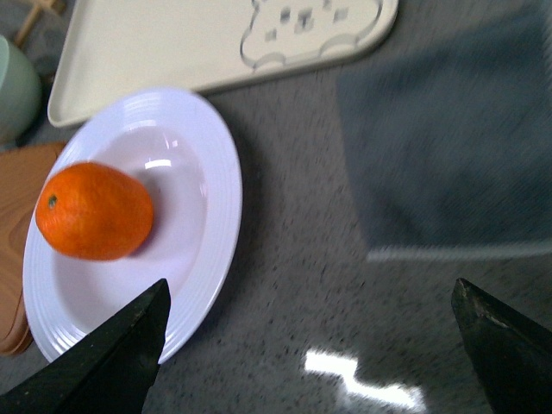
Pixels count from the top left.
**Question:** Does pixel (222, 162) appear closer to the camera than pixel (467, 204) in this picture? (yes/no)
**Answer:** no

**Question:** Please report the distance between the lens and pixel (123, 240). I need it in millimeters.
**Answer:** ~242 millimetres

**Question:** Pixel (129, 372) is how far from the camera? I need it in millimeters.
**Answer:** ~78 millimetres

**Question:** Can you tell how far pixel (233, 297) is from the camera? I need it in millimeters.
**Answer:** ~223 millimetres

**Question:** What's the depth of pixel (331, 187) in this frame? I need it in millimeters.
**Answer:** ~213 millimetres

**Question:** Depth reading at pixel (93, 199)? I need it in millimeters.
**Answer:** ~223 millimetres

